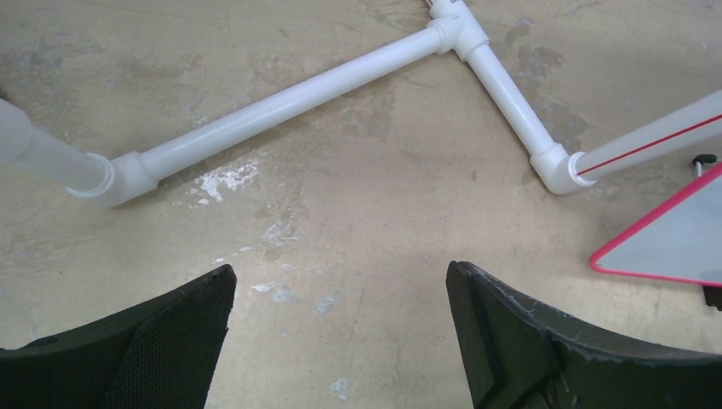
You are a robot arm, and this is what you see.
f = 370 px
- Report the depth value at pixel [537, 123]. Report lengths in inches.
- 14.3 inches
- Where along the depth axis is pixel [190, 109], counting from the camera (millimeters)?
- 331 millimeters
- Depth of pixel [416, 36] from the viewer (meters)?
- 0.361 meters
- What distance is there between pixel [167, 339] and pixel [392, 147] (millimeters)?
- 294 millimeters
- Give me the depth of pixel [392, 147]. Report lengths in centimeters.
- 36.0 centimeters
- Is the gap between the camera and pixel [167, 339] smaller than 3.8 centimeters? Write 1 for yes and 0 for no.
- 0
